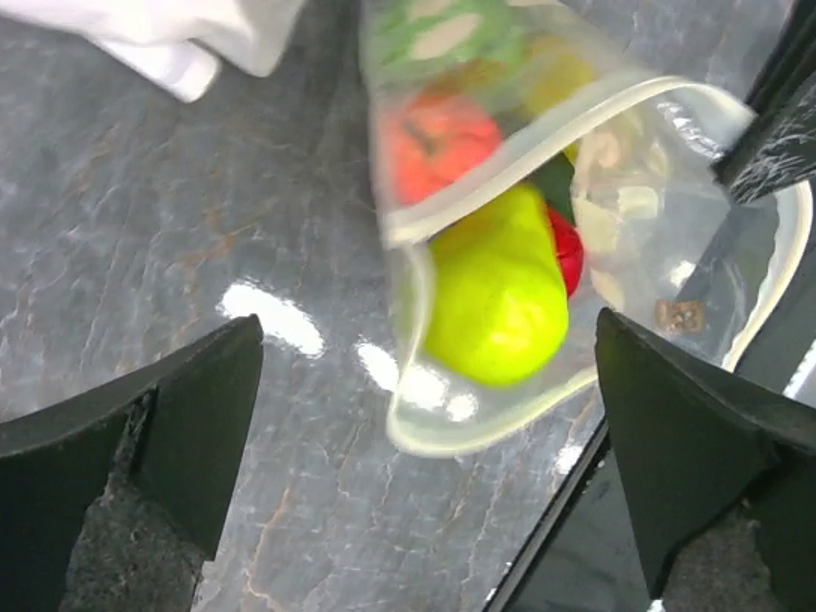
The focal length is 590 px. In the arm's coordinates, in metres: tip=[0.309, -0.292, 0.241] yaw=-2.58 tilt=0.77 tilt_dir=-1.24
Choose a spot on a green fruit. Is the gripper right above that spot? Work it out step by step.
Green fruit: pixel (500, 315)
Spot straight below the gripper: (405, 300)
Offset right in the image: about 0.041 m
Offset up in the image: about -0.015 m
Image right, in the arm's axes = (cos(yaw), sin(yaw)) = (cos(-2.58), sin(-2.58)) = (-0.846, -0.533)
Image up, in the arm's axes = (-sin(yaw), cos(yaw)) = (0.533, -0.846)
Move = offset right * image right + offset up * image up = 0.041 * (-0.846, -0.533) + (-0.015) * (0.533, -0.846) = (-0.043, -0.009) m
New position = tip + move = (0.309, -0.292) + (-0.043, -0.009) = (0.266, -0.301) m
Length of the move = sqrt((-0.043)^2 + (-0.009)^2) = 0.044 m
Lined up (within 0.02 m)? 0.044 >= 0.02, so no
